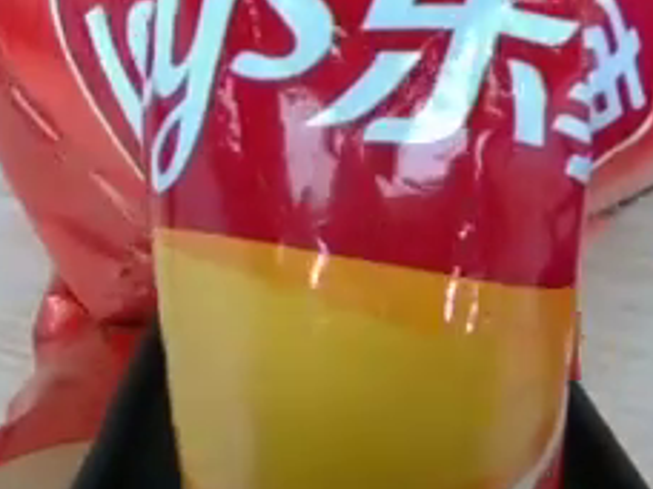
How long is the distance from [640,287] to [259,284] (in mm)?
138

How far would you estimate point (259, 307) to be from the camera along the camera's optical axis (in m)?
0.065

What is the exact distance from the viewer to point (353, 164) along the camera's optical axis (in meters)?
0.064

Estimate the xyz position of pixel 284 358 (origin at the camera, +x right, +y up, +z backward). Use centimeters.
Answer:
(-0.3, -0.8, -6.5)

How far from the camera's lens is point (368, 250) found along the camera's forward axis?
0.209ft

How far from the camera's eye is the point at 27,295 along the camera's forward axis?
0.589ft

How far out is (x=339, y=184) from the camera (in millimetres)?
64

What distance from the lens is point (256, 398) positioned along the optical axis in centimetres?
6.6

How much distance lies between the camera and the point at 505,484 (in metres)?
0.068

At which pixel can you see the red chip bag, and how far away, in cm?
(356, 261), 6.4 cm

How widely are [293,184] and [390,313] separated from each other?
0.011 meters

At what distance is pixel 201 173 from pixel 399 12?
0.017 m

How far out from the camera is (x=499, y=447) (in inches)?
2.64

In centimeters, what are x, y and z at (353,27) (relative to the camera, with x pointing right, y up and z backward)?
(0.2, 1.5, -6.5)
